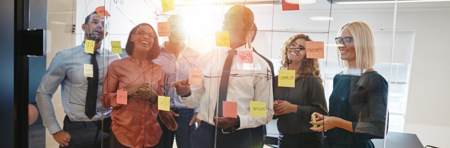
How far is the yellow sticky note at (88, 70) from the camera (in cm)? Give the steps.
Edges: (88, 63), (88, 77)
Real size ≈ 9.4 cm
Size in pixels = 77 - 63 = 14 px
Focal length ≈ 280 px
Depth = focal length * real size / size in pixels = 280 * 9.4 / 14 = 188.0 cm
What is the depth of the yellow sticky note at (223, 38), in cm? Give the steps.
Edges: (215, 39), (230, 39)
Real size ≈ 8.4 cm
Size in pixels = 230 - 215 = 15 px
Depth = focal length * real size / size in pixels = 280 * 8.4 / 15 = 156.8 cm
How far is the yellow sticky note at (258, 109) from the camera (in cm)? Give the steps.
Edges: (249, 109), (265, 109)
Real size ≈ 8.9 cm
Size in pixels = 265 - 249 = 16 px
Depth = focal length * real size / size in pixels = 280 * 8.9 / 16 = 155.8 cm
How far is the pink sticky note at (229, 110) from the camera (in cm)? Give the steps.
Edges: (229, 101), (229, 117)
Real size ≈ 9.1 cm
Size in pixels = 117 - 101 = 16 px
Depth = focal length * real size / size in pixels = 280 * 9.1 / 16 = 159.2 cm
